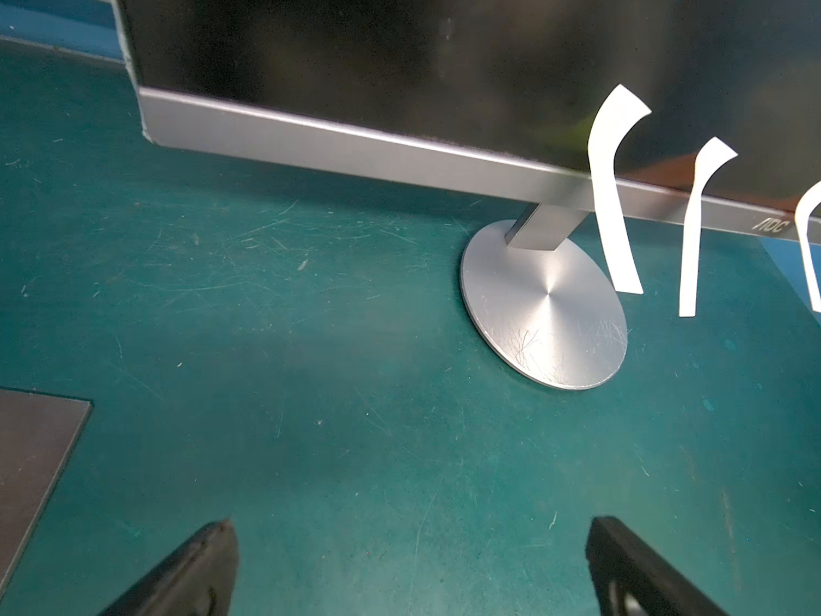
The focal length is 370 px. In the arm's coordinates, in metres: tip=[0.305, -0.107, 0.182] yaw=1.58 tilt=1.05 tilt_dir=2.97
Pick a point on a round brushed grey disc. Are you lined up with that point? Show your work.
Round brushed grey disc: at (543, 306)
Going straight down, the gripper lands at: (335, 538)
Error right in the image ≈ 0.183 m
Error up in the image ≈ 0.188 m
Image right, in the arm's axes = (cos(yaw), sin(yaw)) = (cos(1.58), sin(1.58)) = (-0.009, 1.000)
Image up, in the arm's axes = (-sin(yaw), cos(yaw)) = (-1.000, -0.009)
Move = error right × image right + error up × image up = 0.183 × (-0.009, 1.000) + 0.188 × (-1.000, -0.009) = (-0.190, 0.181) m
Target = tip + move = (0.305, -0.107) + (-0.190, 0.181) = (0.115, 0.074) m
Distance to move = √((-0.190)² + 0.181²) = 0.262 m
Lined up (within 0.02 m)? 0.262 ≥ 0.02, so no
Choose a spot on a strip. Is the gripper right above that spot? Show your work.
Strip: at (717, 154)
Going straight down, the gripper lands at: (335, 538)
Error right in the image ≈ 0.129 m
Error up in the image ≈ 0.135 m
Image right, in the arm's axes = (cos(yaw), sin(yaw)) = (cos(1.58), sin(1.58)) = (-0.009, 1.000)
Image up, in the arm's axes = (-sin(yaw), cos(yaw)) = (-1.000, -0.009)
Move = error right × image right + error up × image up = 0.129 × (-0.009, 1.000) + 0.135 × (-1.000, -0.009) = (-0.136, 0.128) m
Target = tip + move = (0.305, -0.107) + (-0.136, 0.128) = (0.169, 0.021) m
Distance to move = √((-0.136)² + 0.128²) = 0.187 m
Lined up (within 0.02 m)? 0.187 ≥ 0.02, so no
